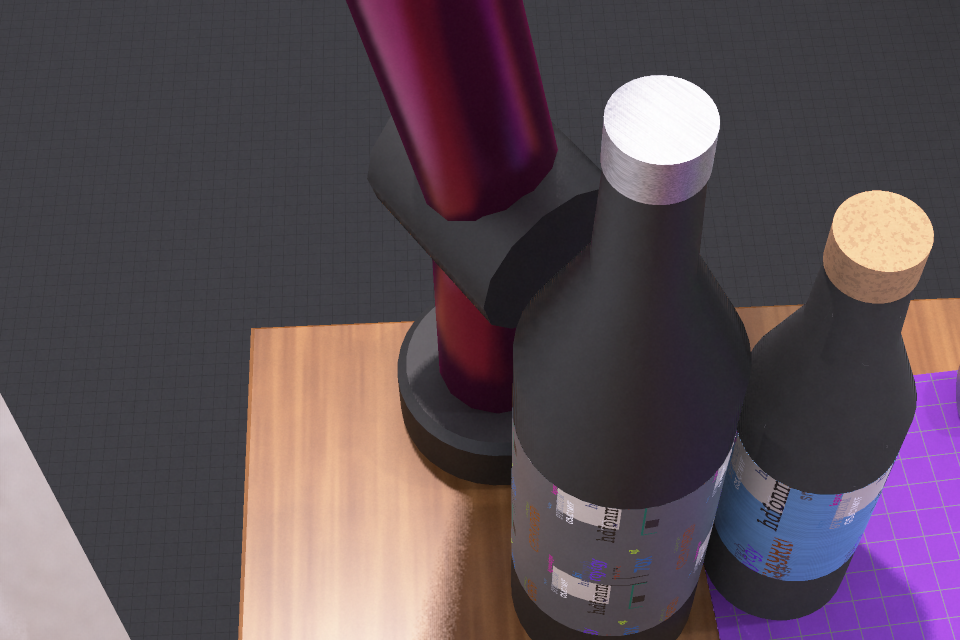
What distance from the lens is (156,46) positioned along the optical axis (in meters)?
2.099

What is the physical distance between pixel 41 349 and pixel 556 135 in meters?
1.388

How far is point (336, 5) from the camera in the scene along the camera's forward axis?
2.135m

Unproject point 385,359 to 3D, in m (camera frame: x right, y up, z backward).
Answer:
(-0.043, -0.018, -0.727)

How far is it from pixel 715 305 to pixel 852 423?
0.272 feet

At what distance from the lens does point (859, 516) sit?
58.5 cm

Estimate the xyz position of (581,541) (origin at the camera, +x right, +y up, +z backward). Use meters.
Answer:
(0.035, -0.076, -0.547)

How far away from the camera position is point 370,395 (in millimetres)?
717

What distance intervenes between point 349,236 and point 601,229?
4.920 feet

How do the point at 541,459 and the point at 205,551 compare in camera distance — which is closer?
the point at 541,459

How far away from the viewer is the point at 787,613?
0.650 meters

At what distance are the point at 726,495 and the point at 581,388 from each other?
14.8 cm

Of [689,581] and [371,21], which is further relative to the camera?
[689,581]

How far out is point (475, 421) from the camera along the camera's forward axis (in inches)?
26.35

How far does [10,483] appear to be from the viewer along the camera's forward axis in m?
0.810

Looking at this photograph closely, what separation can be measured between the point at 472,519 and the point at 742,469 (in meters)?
0.147

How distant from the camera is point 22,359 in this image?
1.841 m

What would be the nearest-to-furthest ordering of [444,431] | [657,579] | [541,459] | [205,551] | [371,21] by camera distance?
[371,21] < [541,459] < [657,579] < [444,431] < [205,551]

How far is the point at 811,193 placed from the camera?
195.5 cm

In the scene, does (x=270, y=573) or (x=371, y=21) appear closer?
(x=371, y=21)

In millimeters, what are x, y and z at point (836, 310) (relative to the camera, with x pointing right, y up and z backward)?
(111, 3, -495)

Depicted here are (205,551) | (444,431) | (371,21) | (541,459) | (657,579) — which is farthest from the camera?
(205,551)

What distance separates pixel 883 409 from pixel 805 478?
0.040 metres
